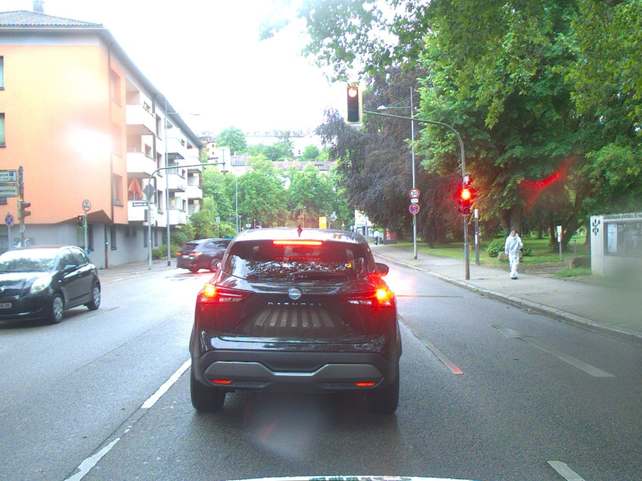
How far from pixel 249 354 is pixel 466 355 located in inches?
174

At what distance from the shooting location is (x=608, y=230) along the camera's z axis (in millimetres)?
19875

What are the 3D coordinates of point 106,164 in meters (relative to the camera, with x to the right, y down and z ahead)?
(-11.26, -3.79, 34.14)

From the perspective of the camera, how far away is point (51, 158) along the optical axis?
33300mm

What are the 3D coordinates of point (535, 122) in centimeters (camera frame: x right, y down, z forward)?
(1112, -585, 3349)

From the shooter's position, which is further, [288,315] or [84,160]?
[84,160]

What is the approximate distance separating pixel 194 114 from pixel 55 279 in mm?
27452

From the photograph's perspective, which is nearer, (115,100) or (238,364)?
(238,364)

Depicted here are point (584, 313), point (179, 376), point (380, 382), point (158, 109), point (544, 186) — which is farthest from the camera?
point (158, 109)

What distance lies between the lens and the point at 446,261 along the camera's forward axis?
34.2 m

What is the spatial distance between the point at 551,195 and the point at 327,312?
99.5 ft

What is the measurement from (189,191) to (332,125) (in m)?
15.8

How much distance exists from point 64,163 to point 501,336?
28556mm

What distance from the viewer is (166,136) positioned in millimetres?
54586

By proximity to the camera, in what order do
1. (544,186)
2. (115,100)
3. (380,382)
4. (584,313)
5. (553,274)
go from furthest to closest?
1. (115,100)
2. (544,186)
3. (553,274)
4. (584,313)
5. (380,382)

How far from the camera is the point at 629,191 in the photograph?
3108cm

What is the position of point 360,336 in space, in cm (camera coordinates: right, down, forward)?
(31, 72, 509)

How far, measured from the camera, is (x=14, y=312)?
40.9 ft

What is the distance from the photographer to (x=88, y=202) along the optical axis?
105 feet

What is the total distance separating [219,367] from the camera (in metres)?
5.08

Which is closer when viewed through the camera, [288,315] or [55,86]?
[288,315]

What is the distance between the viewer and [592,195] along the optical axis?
37695 millimetres

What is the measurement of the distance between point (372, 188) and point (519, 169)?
79.0 ft
